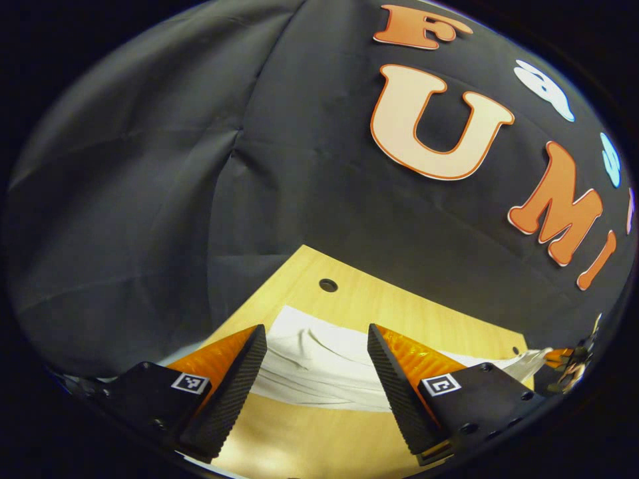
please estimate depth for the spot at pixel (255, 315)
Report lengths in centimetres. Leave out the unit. 41.5
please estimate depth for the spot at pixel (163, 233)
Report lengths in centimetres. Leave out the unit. 44.1
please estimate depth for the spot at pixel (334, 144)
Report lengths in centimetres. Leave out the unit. 50.4
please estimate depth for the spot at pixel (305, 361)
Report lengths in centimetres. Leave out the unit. 33.1
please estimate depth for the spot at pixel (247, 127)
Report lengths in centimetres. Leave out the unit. 44.1
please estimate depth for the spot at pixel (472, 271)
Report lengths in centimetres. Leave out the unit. 52.8
